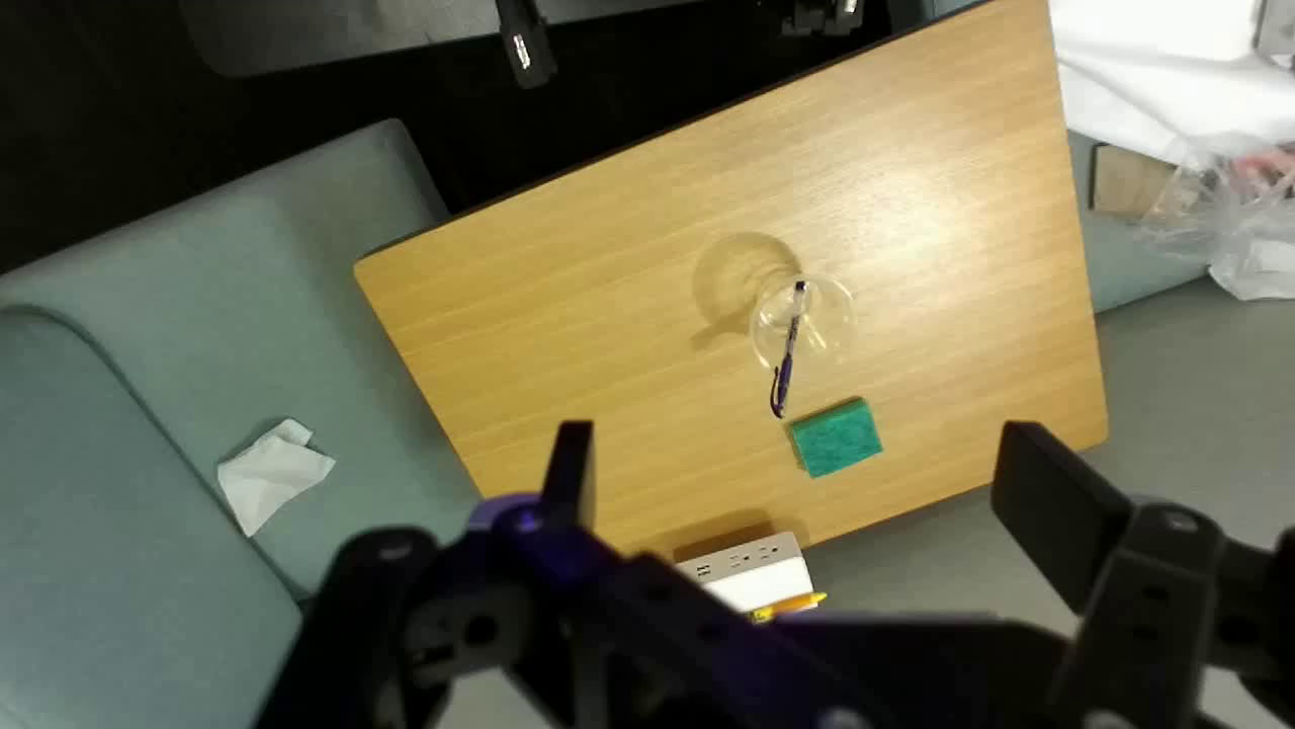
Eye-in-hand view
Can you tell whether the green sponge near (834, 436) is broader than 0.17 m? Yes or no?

no

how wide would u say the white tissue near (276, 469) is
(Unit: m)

0.091 m

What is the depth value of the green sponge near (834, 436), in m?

0.764 m

